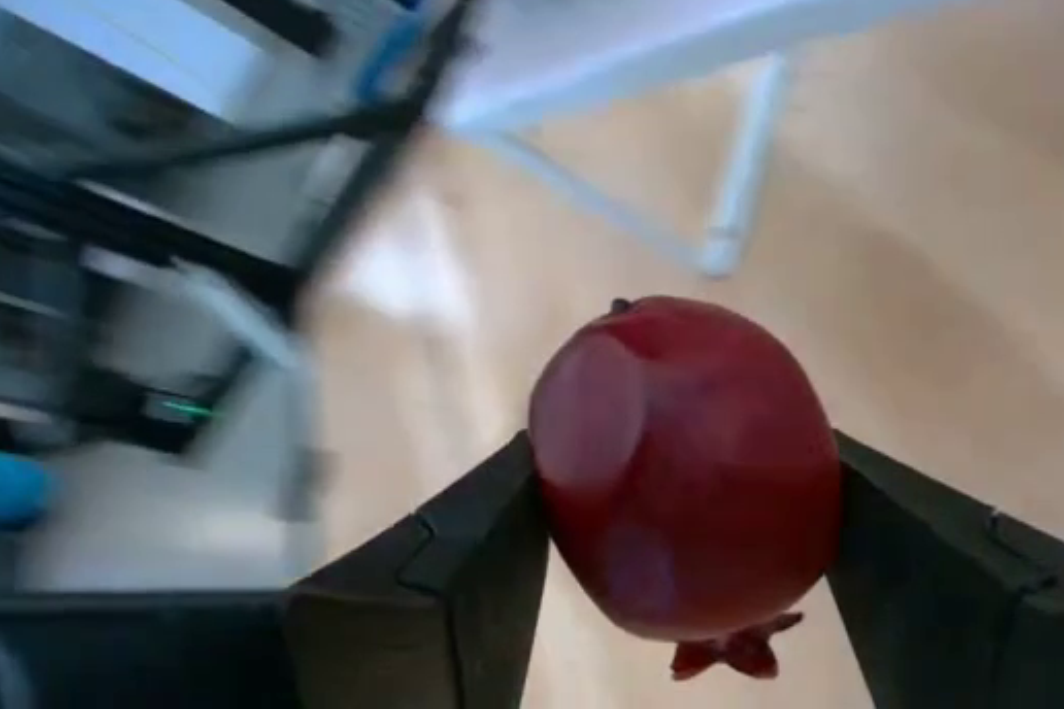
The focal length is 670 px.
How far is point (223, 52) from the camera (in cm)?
467.2
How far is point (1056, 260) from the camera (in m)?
0.197
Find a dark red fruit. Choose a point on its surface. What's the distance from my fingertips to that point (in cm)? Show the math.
Where the fingertips would meet: pixel (676, 456), depth ≈ 10.9 cm
Dark red fruit: pixel (687, 464), depth ≈ 7.9 cm
Forward = object depth - fingertip depth = 7.9 - 10.9 = -3.0 cm
Right of the fingertips ≈ -0.2 cm
Down from the fingertips ≈ -0.4 cm
Distance = √(forward² + right² + down²) = √((-3.0)² + (-0.2)² + (-0.4)²) = 3.0 cm
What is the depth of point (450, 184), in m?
0.526
